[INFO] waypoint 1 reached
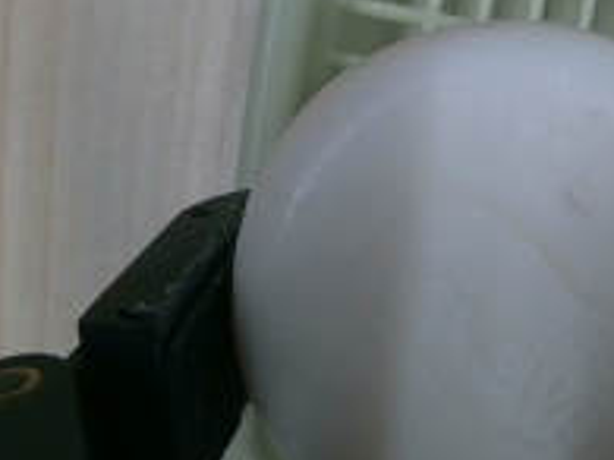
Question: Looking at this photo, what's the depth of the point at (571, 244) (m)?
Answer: 0.064 m

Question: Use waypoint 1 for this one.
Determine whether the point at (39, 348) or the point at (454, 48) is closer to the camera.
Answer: the point at (454, 48)

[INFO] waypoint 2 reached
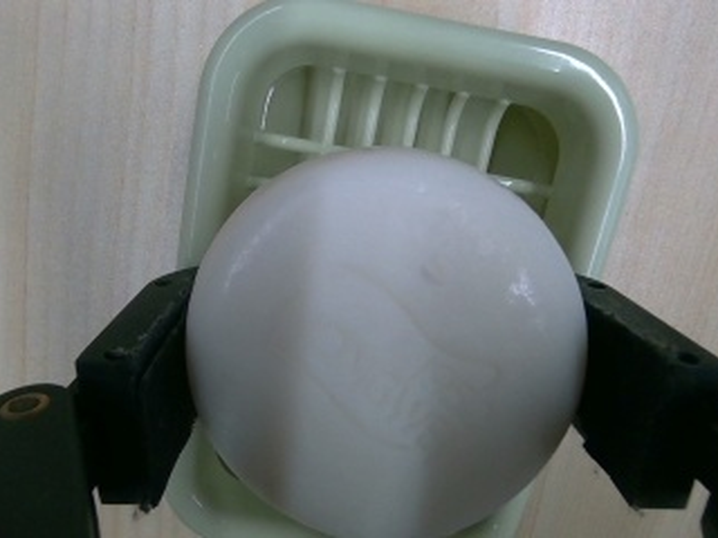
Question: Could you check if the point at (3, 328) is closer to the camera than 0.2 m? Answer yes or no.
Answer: yes

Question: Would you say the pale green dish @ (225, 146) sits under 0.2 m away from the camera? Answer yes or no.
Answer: yes

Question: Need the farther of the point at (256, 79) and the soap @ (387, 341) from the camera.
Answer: the point at (256, 79)

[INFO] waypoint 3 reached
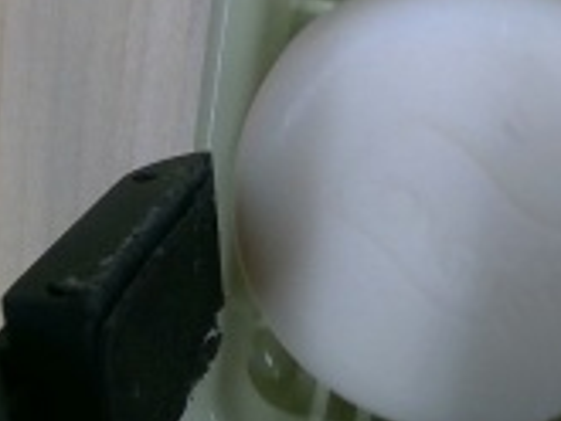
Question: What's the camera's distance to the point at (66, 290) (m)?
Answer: 0.070 m

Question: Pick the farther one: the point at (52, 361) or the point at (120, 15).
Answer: the point at (120, 15)

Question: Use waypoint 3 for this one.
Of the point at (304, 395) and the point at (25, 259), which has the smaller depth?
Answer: the point at (304, 395)

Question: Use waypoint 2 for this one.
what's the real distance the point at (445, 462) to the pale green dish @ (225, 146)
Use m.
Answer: 0.068 m

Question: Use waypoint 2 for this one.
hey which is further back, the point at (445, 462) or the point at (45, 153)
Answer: the point at (45, 153)

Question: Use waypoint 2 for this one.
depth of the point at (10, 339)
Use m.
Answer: 0.132 m

